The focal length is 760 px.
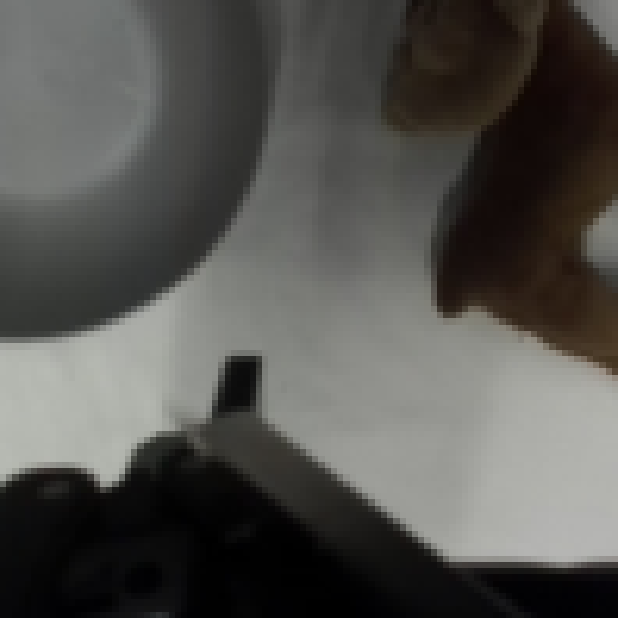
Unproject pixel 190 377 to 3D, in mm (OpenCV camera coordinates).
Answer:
(-52, 30, 335)

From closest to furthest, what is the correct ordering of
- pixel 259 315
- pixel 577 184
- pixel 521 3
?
1. pixel 521 3
2. pixel 577 184
3. pixel 259 315

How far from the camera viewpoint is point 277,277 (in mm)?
325

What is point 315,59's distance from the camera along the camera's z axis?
0.985 ft

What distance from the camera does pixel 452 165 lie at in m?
0.316

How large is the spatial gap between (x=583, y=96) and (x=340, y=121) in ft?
0.313

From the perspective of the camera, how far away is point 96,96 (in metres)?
0.297

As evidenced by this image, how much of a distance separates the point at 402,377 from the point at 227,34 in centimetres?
16.6

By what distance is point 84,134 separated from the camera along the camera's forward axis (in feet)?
0.986

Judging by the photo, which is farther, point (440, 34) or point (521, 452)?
point (521, 452)

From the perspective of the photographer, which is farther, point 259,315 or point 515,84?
point 259,315

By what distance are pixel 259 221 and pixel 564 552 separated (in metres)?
0.220

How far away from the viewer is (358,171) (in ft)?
1.030

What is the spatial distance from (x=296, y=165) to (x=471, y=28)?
0.094m

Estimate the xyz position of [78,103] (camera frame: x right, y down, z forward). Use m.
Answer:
(-0.092, -0.082, 0.297)

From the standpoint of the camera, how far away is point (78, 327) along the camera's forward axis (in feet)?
0.880

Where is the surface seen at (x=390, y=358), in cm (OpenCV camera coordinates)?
(3.6, 2.2, 33.9)

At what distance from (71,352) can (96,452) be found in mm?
48

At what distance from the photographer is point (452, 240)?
0.292m

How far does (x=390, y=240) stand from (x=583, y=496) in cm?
15.9

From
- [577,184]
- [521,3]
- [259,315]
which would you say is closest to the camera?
[521,3]

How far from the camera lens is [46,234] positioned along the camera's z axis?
0.301 m
